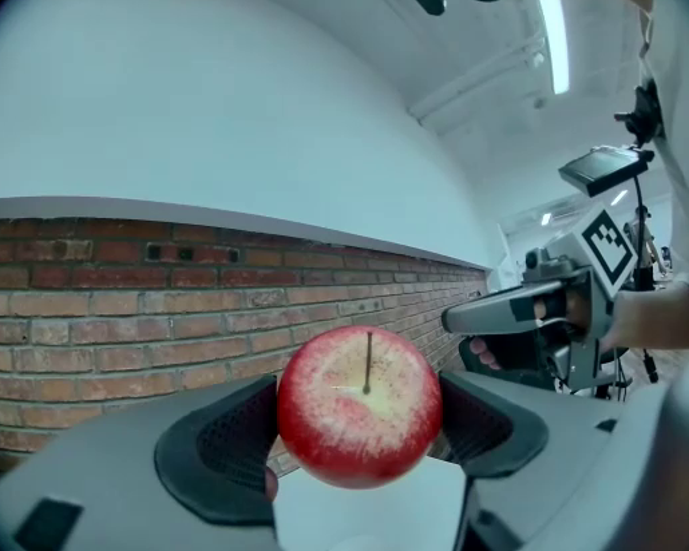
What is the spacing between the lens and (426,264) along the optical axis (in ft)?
3.879

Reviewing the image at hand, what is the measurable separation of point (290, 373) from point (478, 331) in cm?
15.0

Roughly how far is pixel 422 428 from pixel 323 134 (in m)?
0.786

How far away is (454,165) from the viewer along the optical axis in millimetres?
2105

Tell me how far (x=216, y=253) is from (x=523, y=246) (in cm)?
685.7

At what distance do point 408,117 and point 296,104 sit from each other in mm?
1319

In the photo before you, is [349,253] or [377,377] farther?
[349,253]

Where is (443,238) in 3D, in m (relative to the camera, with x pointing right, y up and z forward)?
(0.602, 0.230, 1.138)

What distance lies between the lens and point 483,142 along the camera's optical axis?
2077mm

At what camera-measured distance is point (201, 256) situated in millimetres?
435

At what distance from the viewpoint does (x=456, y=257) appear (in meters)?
1.248

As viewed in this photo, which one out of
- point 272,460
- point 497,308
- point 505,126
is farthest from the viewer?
point 505,126

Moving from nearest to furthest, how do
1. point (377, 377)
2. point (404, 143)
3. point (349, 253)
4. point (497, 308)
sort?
point (377, 377) → point (497, 308) → point (349, 253) → point (404, 143)

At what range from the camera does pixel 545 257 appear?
153 mm

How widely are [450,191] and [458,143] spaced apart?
1.257 m

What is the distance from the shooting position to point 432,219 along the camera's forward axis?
1.088 m

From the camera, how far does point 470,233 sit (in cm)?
171.8

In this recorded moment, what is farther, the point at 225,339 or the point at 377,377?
the point at 225,339

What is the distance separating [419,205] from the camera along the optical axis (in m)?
1.008

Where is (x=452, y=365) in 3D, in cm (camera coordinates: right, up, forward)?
(71.9, -60.5, 115.9)

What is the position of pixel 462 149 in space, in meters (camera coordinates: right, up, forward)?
(1.560, 1.740, 2.220)

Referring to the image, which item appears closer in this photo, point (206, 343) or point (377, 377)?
point (377, 377)

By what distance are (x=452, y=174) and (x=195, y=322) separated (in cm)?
241.5
